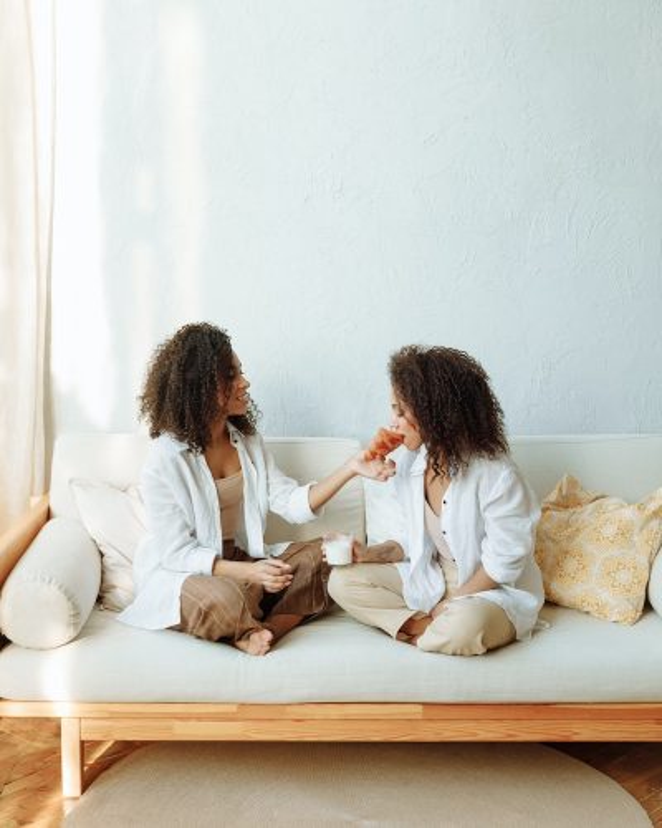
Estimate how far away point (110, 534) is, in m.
2.475
